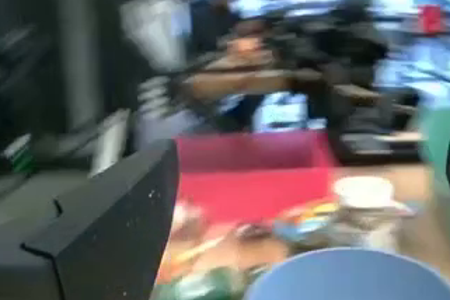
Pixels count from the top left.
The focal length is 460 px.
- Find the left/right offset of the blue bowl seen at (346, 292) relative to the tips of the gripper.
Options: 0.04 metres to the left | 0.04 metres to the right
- 0.04 metres to the right
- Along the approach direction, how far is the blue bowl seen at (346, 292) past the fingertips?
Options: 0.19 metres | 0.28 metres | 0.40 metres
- 0.19 metres
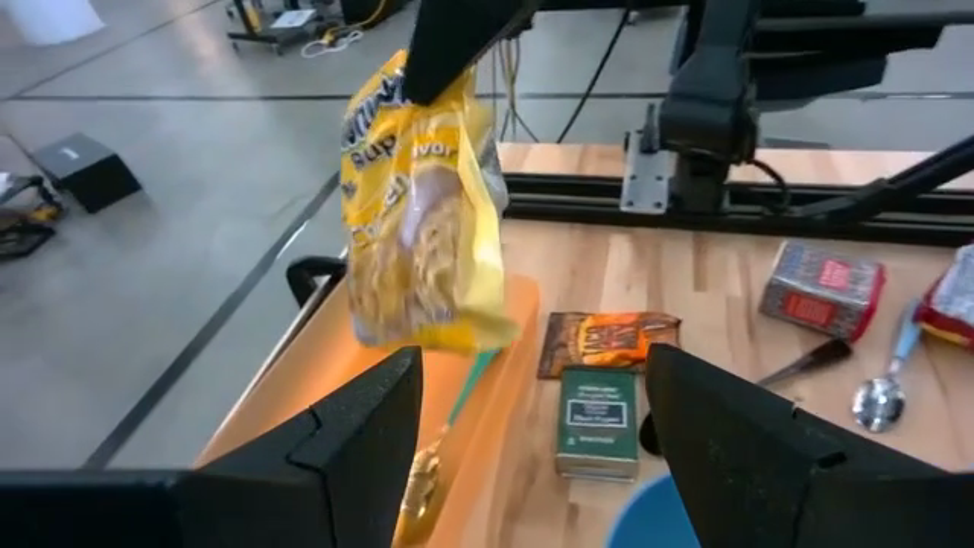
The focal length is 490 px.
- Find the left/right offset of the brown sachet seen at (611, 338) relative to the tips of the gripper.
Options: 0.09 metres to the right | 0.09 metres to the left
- 0.09 metres to the right
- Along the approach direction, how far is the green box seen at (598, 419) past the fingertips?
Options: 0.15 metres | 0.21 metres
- 0.21 metres
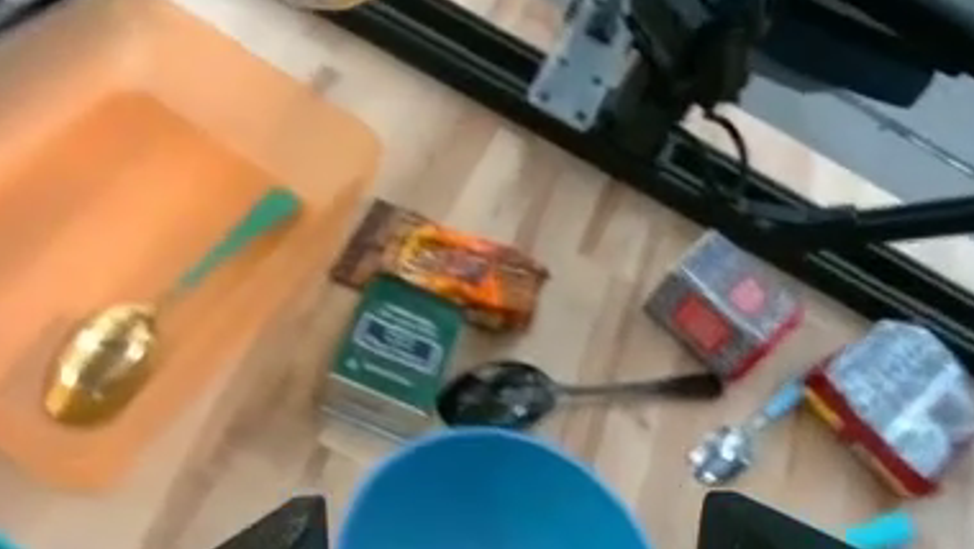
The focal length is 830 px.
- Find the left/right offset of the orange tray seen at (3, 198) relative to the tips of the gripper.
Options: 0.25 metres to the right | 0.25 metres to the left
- 0.25 metres to the left
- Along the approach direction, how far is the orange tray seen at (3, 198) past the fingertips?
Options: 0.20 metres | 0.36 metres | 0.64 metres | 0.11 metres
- 0.36 metres
